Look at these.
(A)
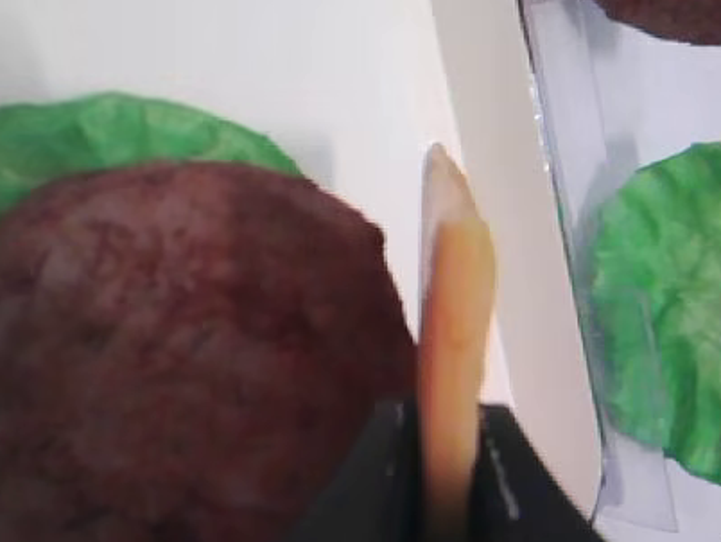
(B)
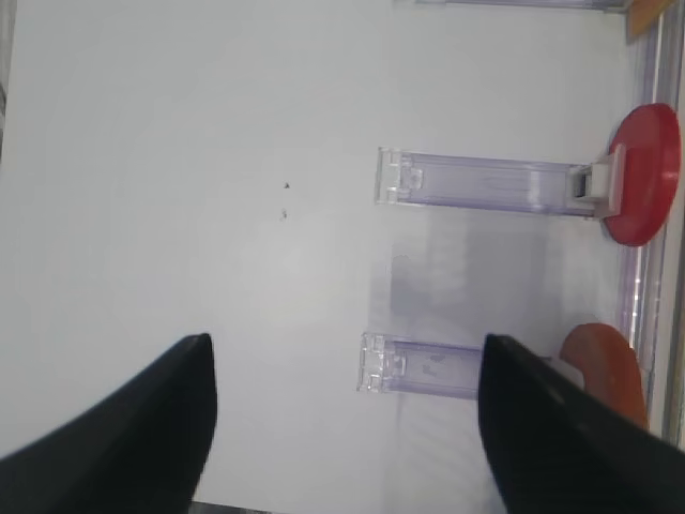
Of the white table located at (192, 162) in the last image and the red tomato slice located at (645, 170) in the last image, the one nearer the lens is the red tomato slice.
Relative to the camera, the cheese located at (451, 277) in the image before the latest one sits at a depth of 9 cm.
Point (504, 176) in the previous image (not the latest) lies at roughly 25 cm from the camera.
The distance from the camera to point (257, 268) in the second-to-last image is 16 cm.
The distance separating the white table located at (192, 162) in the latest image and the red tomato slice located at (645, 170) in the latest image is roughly 28 cm.
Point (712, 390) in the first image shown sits 28 cm from the camera.
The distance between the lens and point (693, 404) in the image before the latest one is 29 cm.
